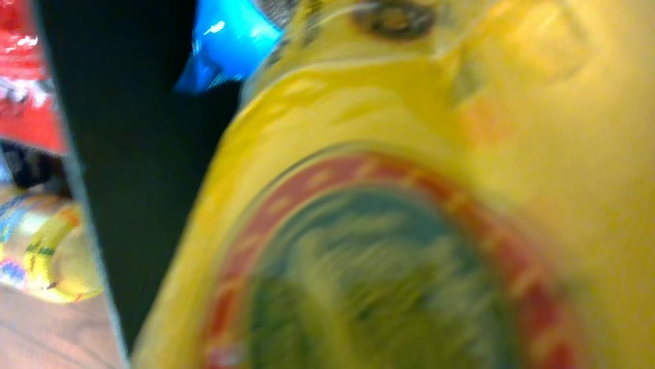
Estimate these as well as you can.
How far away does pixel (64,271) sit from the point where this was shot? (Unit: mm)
Approximately 177 mm.
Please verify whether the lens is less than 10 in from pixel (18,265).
yes
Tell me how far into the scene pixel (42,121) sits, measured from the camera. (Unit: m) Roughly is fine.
It's roughly 0.18 m from the lens.
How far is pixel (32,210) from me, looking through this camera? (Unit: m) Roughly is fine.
Somewhere near 0.19 m.
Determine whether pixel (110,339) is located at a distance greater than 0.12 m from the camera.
yes
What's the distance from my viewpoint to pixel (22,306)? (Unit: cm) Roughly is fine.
33 cm, roughly.
